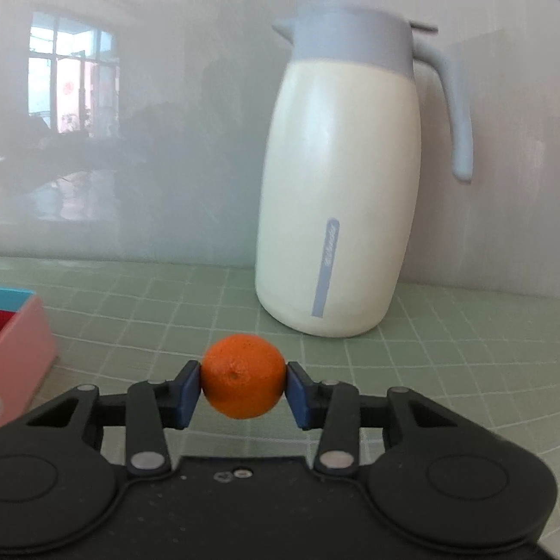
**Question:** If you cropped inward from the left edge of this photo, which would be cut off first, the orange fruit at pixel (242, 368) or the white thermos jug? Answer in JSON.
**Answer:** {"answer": "the orange fruit"}

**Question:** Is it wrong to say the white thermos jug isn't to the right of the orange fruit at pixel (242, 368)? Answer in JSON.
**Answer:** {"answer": "yes"}

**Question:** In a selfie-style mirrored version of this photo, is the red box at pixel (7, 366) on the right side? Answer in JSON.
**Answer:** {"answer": "yes"}

